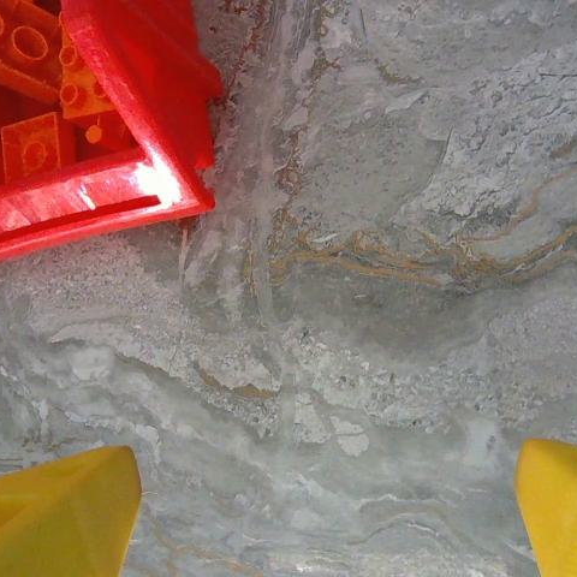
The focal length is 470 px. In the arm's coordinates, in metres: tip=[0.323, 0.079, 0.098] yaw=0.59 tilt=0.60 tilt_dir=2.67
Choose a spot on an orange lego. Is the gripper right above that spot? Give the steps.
Orange lego: at (39, 144)
Going straight down, the gripper lands at: (398, 401)
Offset right in the picture: about -0.149 m
Offset up in the picture: about 0.110 m
Picture right, in the arm's axes = (cos(yaw), sin(yaw)) = (cos(0.59), sin(0.59)) = (0.831, 0.556)
Picture up, in the arm's axes = (-sin(yaw), cos(yaw)) = (-0.556, 0.831)
Move = offset right * picture right + offset up * picture up = -0.149 * (0.831, 0.556) + 0.110 * (-0.556, 0.831) = (-0.185, 0.009) m
Goal = tip + move = (0.323, 0.079) + (-0.185, 0.009) = (0.138, 0.088) m
Length of the move = sqrt((-0.185)^2 + 0.009^2) = 0.185 m
Lined up (within 0.02 m)? 0.185 >= 0.02, so no
